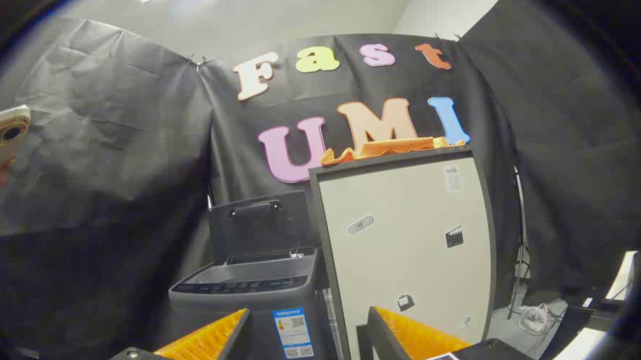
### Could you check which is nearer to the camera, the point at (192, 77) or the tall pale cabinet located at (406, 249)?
the tall pale cabinet located at (406, 249)

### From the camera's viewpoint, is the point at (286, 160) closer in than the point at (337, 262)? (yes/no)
no

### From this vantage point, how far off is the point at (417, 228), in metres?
0.405 metres

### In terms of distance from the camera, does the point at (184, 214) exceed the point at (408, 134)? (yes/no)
no

